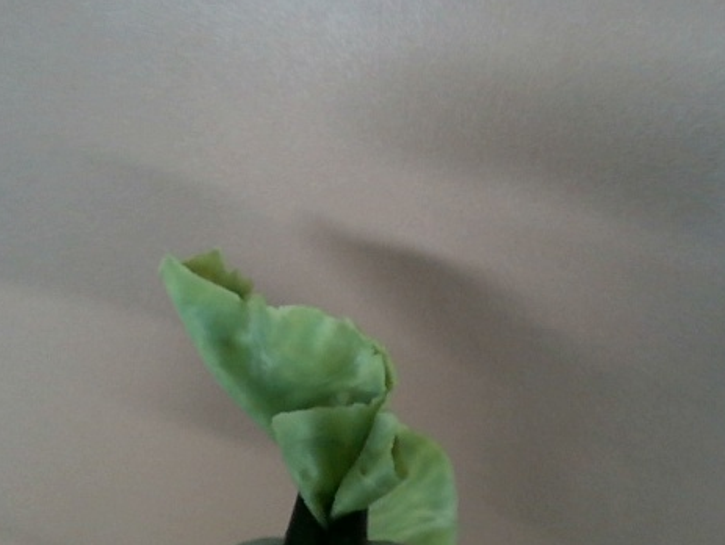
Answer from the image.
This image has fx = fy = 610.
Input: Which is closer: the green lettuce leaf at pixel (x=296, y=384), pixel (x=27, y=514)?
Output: green lettuce leaf at pixel (x=296, y=384)
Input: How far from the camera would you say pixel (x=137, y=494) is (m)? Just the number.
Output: 0.295
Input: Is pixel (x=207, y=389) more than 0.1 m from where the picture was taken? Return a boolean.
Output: true
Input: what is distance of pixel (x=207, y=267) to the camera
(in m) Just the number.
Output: 0.161
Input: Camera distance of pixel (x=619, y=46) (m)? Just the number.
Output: 0.197
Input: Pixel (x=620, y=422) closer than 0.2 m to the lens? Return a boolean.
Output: false
